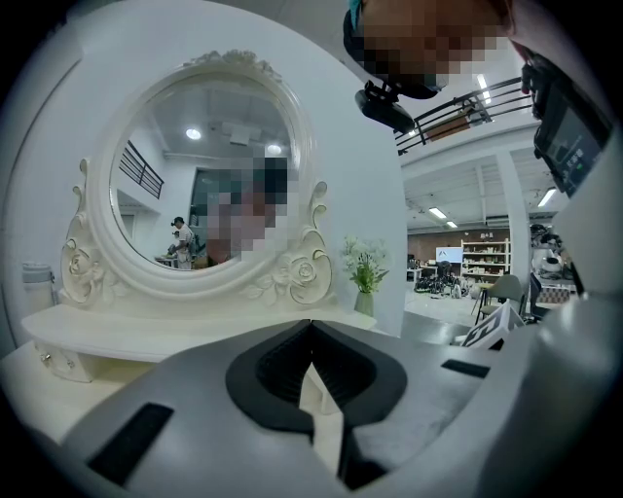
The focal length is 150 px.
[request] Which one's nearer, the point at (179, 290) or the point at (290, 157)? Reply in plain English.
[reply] The point at (179, 290) is closer.
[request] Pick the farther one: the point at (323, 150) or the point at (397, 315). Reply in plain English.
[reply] It would be the point at (397, 315).
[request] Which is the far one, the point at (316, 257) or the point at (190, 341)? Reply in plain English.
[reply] I'd go with the point at (316, 257).
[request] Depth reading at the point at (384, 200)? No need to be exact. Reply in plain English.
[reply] Depth: 23 in.
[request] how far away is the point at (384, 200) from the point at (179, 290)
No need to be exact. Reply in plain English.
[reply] About 29 in, straight-line.
